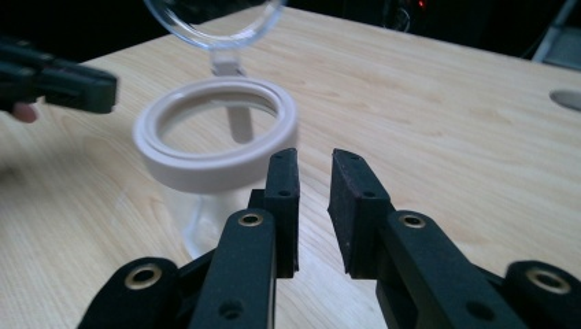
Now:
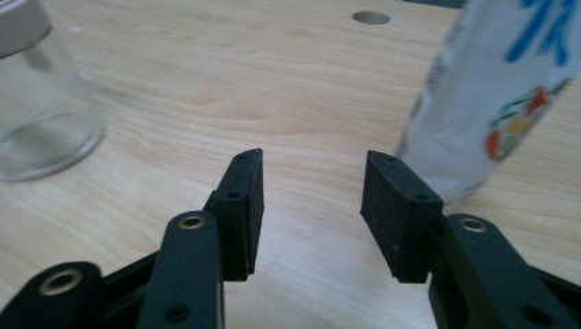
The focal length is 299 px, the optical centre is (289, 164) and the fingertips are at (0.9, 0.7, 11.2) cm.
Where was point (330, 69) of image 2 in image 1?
[544, 178]
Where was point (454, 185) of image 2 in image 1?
out of view
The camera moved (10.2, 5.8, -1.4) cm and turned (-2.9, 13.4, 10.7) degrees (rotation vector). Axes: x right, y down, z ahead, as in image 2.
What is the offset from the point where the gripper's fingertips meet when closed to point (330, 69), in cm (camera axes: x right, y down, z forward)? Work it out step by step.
Match in image 1: (544, 178)
Lens distortion: small
Without the rotation = (544, 178) rotated by (2.9, -13.4, -10.7) degrees = (440, 127)
Disparity in x = 440 - 330 = 110 px
Pixels from centre = 440 - 289 = 151 px
Depth = (focal length * move right - pixels from centre * move ahead) / disparity = (299 * 10.2 - 151 * (-1.4)) / 110 = (3049.8 - (-211.4)) / 110 = 3261.2 / 110 = 29.6 cm
Right of the camera = (x - centre x) * depth / focal length = (330 - 289) * 29.6 / 299 = 4.1 cm
Down from the camera = (y - centre y) * depth / focal length = (69 - 164) * 29.6 / 299 = -9.4 cm
Offset = (right, down, depth) - fingertips = (4.1, -9.4, 29.6) - (0.9, 0.7, 11.2) = (3.2, -10.1, 18.4) cm
Between the fingers? no
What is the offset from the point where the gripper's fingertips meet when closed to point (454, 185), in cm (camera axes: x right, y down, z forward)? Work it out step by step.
Match in image 1: out of view, so can't triangulate
Depth ≈ 13.6 cm
Right of the camera = (x - centre x) * depth / focal length = (454 - 289) * 13.6 / 299 = 7.5 cm
Down from the camera = (y - centre y) * depth / focal length = (185 - 164) * 13.6 / 299 = 1.0 cm
Offset = (right, down, depth) - fingertips = (7.5, 1.0, 13.6) - (0.9, 0.7, 11.2) = (6.6, 0.3, 2.4) cm
Between the fingers? no
